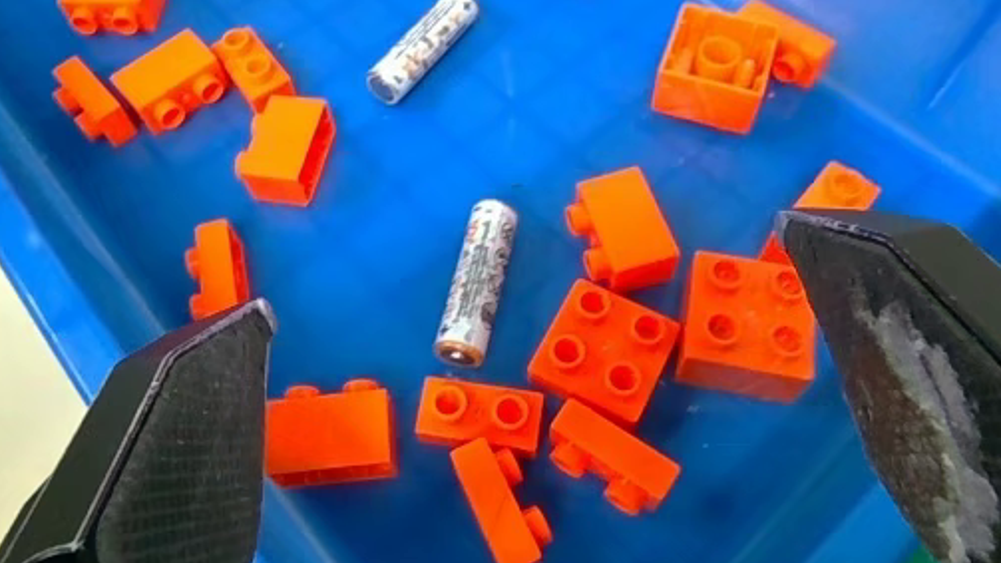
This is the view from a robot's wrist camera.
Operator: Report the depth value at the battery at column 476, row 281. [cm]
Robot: Approx. 20.7 cm
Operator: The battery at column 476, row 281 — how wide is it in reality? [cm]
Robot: Approx. 1.3 cm
